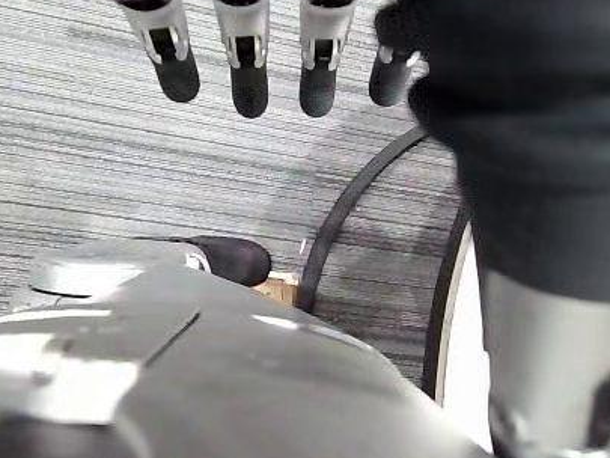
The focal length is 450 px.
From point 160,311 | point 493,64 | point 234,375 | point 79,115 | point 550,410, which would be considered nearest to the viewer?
point 493,64

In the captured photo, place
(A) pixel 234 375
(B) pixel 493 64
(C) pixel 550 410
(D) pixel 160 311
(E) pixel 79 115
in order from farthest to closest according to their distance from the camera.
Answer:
(E) pixel 79 115 → (D) pixel 160 311 → (A) pixel 234 375 → (C) pixel 550 410 → (B) pixel 493 64

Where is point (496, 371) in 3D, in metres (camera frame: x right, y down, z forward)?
(0.033, 0.024, 0.080)

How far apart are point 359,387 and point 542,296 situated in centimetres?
4.6

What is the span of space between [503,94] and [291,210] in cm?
56.3

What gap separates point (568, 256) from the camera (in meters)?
0.06

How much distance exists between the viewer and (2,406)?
0.09 metres

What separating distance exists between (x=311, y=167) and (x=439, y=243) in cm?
21.2

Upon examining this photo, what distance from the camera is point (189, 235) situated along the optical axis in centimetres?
59.2

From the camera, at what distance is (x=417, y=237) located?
2.120ft

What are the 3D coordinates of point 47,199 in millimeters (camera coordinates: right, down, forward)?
(-324, -37, 567)

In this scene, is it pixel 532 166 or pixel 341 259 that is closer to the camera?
pixel 532 166

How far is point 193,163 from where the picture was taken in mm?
597

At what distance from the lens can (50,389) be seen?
0.09 meters

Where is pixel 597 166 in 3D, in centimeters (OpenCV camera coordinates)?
(3.3, -0.7, 5.3)

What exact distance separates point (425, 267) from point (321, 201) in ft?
0.57

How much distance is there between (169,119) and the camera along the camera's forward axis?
23.39 inches

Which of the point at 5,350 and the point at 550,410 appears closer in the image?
the point at 550,410

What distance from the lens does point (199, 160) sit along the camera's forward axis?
599 millimetres

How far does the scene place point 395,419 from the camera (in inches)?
3.51

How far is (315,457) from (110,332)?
72 mm

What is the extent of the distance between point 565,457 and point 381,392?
3.4cm

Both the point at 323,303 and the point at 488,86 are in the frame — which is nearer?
the point at 488,86
